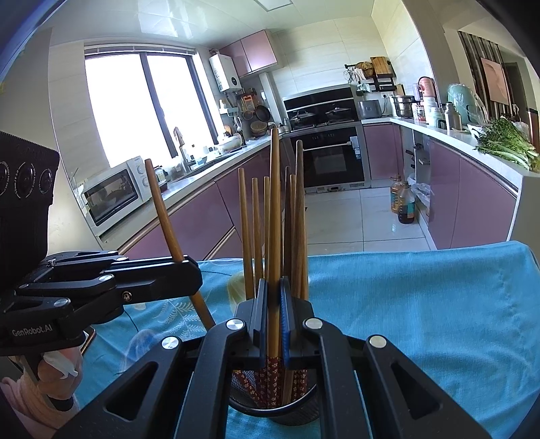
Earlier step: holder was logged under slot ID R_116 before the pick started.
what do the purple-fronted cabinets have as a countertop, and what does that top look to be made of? It's a white countertop that looks like stone or a smooth laminate.
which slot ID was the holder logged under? R_116
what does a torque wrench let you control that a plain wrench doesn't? How tightly a fastener is turned
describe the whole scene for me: A gripper is reaching toward a dark holder of upright chopsticks on a table with a blue cover. Behind it is a kitchen with purple cabinets, white counters, a built-in oven and a bright window on the left. A person's hand is partly visible at the lower left.
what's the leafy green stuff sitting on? The white counter on the right
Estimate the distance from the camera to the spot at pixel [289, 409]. About 3.5 in.
